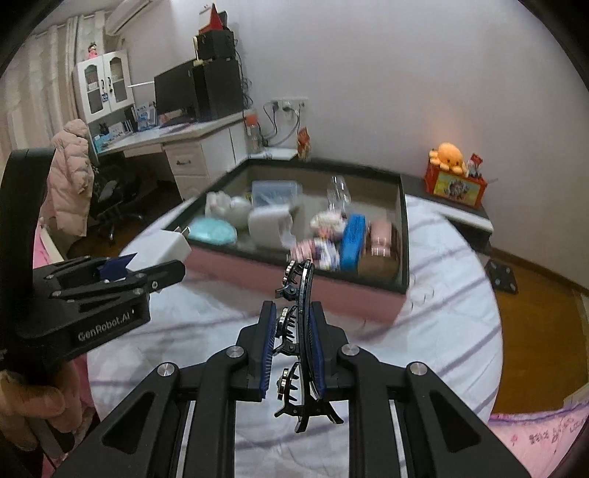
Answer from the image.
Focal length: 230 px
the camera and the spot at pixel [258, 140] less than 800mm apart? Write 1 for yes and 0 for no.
0

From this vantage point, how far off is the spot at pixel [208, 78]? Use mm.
892mm

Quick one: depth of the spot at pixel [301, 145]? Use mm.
1151mm

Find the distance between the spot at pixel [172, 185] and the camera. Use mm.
2165mm

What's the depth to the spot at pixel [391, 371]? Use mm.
68mm

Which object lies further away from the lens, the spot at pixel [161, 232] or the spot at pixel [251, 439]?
the spot at pixel [161, 232]

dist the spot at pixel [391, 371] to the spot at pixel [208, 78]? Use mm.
1360mm

